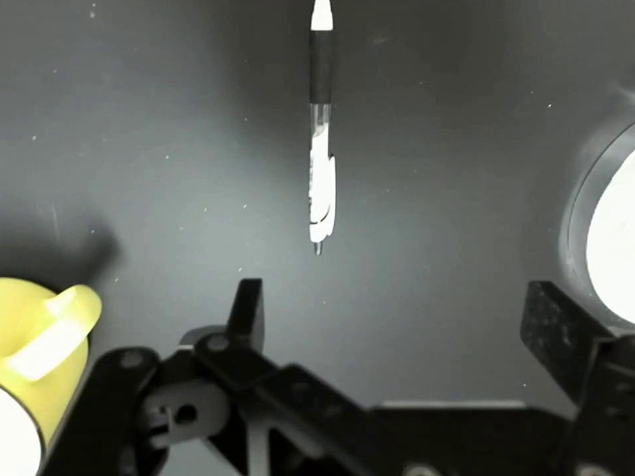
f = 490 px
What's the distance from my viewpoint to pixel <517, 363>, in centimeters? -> It's about 34.4 centimeters away.
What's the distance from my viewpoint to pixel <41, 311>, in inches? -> 10.0 inches.
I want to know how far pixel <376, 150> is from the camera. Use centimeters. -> It's roughly 27.4 centimeters from the lens.
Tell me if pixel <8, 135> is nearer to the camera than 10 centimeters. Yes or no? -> no
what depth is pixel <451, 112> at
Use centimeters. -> It's about 27.1 centimeters away.
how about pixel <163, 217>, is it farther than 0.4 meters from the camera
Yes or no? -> no
